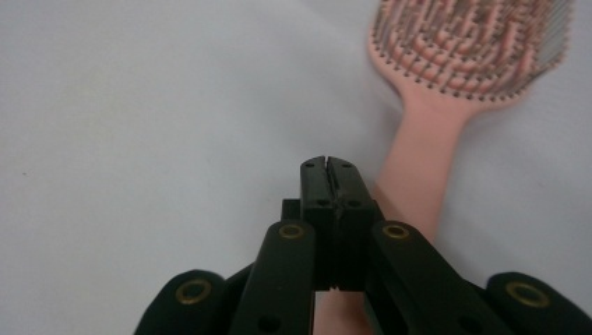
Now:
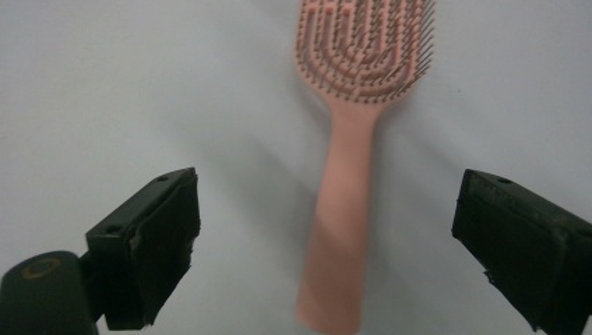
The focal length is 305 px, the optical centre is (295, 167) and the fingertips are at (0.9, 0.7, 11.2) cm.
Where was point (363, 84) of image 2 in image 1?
[455, 75]
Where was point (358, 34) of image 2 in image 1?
[454, 22]
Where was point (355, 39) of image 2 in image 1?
[450, 27]
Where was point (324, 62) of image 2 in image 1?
[405, 43]
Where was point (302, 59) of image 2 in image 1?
[378, 38]
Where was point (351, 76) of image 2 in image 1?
[439, 63]
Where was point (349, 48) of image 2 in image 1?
[441, 34]
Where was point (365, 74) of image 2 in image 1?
[458, 65]
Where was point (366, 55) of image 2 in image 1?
[463, 44]
